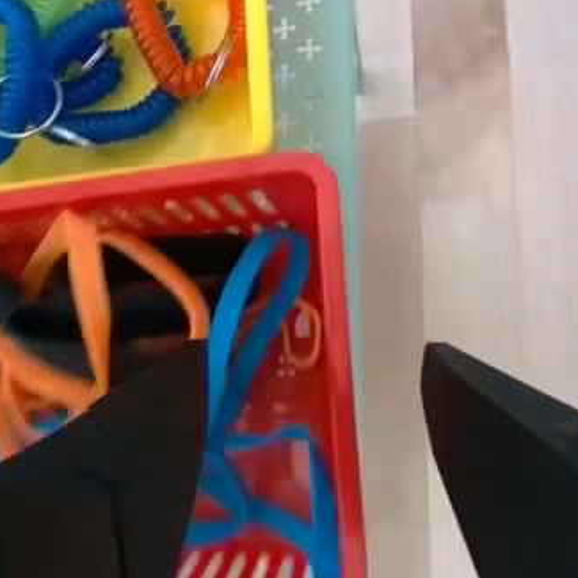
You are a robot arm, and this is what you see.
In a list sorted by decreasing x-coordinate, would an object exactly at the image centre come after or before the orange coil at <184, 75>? before
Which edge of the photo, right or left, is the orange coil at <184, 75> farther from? right
